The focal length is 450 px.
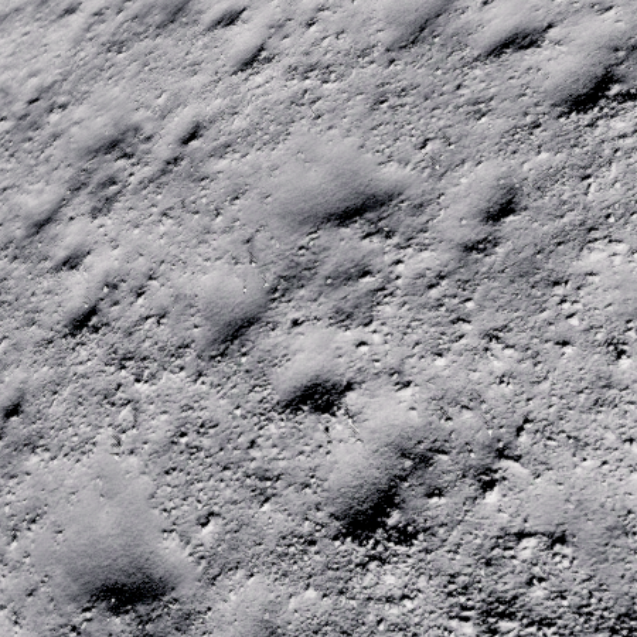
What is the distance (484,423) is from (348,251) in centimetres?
201

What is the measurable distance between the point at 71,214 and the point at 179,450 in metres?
4.11

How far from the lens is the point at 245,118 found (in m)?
5.80

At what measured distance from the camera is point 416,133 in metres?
4.74

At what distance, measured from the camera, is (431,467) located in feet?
11.2

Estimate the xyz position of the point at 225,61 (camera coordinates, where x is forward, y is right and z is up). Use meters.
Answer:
(6.31, -1.30, 3.56)

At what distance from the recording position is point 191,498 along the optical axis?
402cm

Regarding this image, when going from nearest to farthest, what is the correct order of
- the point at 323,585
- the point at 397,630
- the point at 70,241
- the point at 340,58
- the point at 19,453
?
the point at 397,630 → the point at 323,585 → the point at 19,453 → the point at 340,58 → the point at 70,241

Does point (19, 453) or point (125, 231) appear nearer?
point (19, 453)

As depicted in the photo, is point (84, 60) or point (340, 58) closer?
point (340, 58)

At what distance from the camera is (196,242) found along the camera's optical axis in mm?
5243

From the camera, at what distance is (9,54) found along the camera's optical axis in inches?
352

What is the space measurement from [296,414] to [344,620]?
1576mm

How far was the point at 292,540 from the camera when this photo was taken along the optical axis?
356cm

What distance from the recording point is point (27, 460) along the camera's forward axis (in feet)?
16.2

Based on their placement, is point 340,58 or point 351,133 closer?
point 351,133

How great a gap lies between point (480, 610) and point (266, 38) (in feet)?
22.2

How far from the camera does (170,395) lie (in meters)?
4.55

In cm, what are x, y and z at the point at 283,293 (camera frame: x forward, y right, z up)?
(451, -35, 24)

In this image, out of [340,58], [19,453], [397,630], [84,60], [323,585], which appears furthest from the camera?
[84,60]

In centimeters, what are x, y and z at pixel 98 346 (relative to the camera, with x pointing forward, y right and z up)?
(520, -259, -33)

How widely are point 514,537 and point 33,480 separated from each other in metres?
4.78

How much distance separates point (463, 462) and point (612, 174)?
8.67 feet
